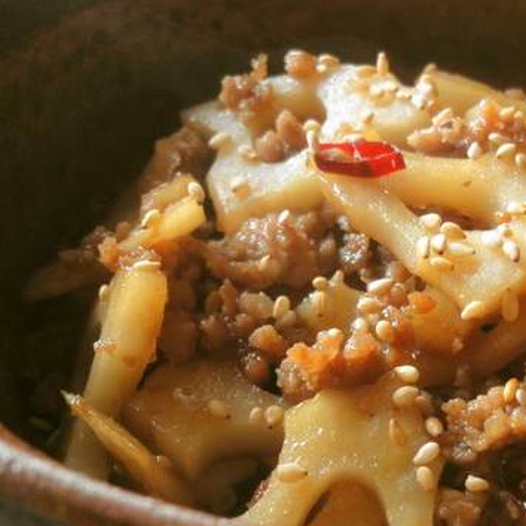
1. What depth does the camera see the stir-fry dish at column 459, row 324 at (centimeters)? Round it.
23cm.
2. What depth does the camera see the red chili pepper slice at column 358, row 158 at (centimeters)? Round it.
24cm.
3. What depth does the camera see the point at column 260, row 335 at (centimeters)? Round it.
23cm.
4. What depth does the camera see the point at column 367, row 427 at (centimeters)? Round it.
22cm.
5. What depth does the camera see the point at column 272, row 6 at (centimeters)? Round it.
29cm.
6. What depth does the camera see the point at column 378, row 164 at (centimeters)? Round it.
24cm.
